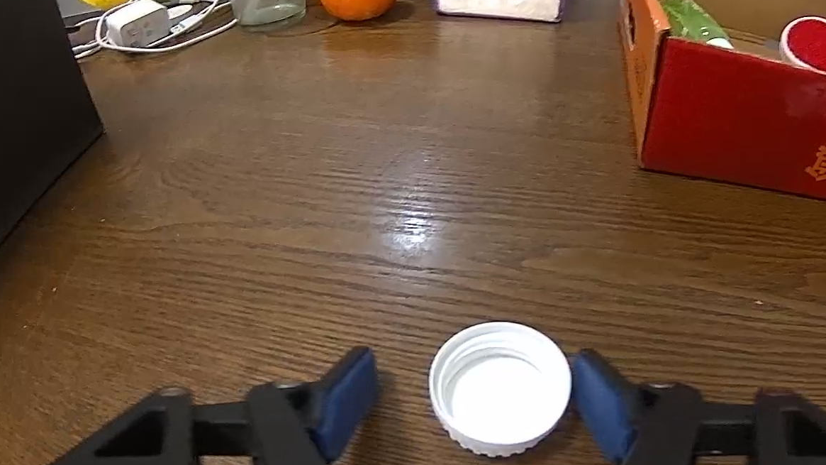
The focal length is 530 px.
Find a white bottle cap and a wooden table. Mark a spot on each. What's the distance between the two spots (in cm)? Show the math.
White bottle cap: at (500, 385), depth ≈ 14.9 cm
Wooden table: at (408, 182), depth ≈ 24.1 cm
Gap in the image plane ≈ 7.7 cm
Depth gap = 24.1 - 14.9 = 9.2 cm
Straight-line distance = sqrt(gap in the image plane^2 + depth gap^2) = sqrt(7.7^2 + 9.2^2) = 12.0 cm
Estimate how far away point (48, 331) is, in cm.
16.9
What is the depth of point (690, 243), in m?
0.21
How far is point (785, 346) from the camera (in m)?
0.17
